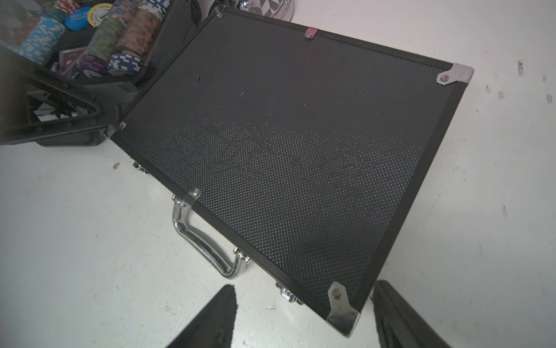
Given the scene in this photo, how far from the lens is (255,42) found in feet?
0.761

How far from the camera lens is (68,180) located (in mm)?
288

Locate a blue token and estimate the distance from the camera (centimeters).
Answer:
(78, 16), 34.6 centimeters

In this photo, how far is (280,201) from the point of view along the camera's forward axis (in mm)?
160

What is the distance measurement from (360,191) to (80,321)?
313 mm

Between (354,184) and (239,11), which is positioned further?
(239,11)

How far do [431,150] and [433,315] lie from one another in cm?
12.4

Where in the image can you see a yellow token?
[101,11]

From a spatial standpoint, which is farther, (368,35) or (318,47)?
(368,35)

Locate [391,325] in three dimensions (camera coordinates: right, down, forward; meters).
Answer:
(0.037, 0.047, 0.066)

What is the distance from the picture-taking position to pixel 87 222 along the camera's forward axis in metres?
0.255

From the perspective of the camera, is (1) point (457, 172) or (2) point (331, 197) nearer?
(2) point (331, 197)

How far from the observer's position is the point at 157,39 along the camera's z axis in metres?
0.275

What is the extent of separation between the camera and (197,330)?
2.73 inches

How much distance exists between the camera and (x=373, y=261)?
0.440 ft

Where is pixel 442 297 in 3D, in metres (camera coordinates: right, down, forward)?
(0.131, 0.090, 0.159)

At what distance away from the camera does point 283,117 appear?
0.612 feet

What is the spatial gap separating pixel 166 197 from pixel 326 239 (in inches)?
8.02

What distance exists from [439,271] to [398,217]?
0.077 meters
